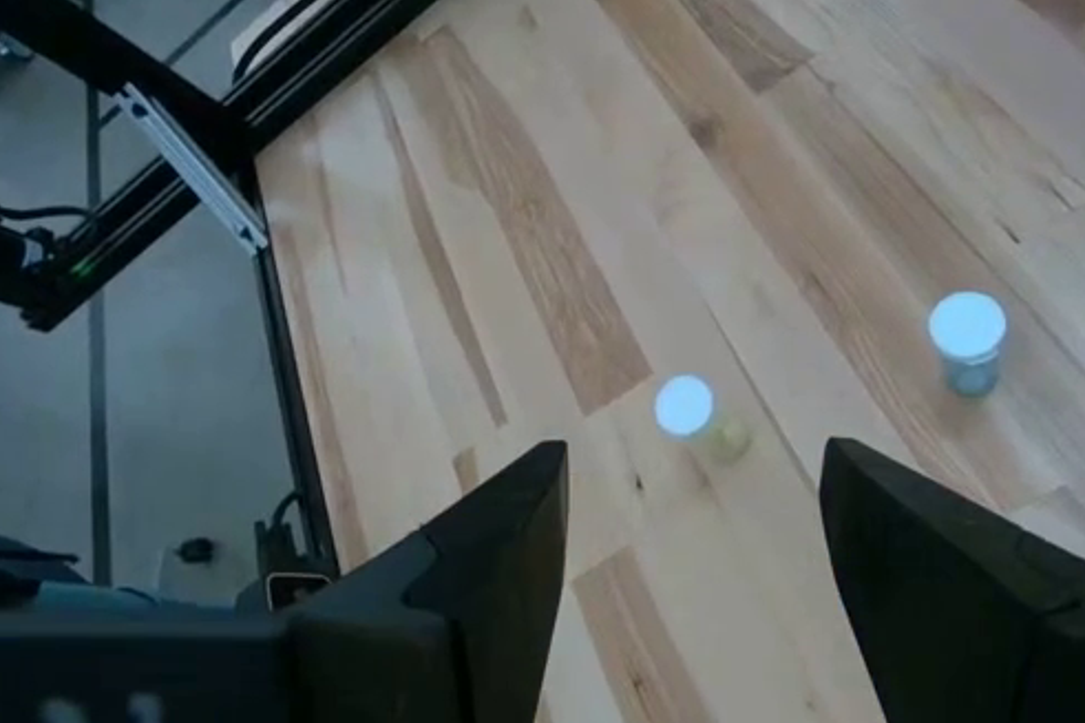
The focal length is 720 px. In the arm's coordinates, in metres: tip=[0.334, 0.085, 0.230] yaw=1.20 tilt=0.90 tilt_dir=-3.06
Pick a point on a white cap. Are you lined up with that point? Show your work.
White cap: at (681, 399)
Spot straight below the gripper: (931, 598)
Gap right in the image ~ -0.080 m
Gap up in the image ~ 0.079 m
Image right, in the arm's axes = (cos(yaw), sin(yaw)) = (cos(1.20), sin(1.20)) = (0.362, 0.932)
Image up, in the arm's axes = (-sin(yaw), cos(yaw)) = (-0.932, 0.362)
Move = gap right * image right + gap up * image up = -0.080 * (0.362, 0.932) + 0.079 * (-0.932, 0.362) = (-0.103, -0.046) m
New position = tip + move = (0.334, 0.085) + (-0.103, -0.046) = (0.231, 0.039) m
Distance to move = sqrt((-0.103)**2 + (-0.046)**2) = 0.113 m
Lined up (within 0.02 m)? 0.113 >= 0.02, so no
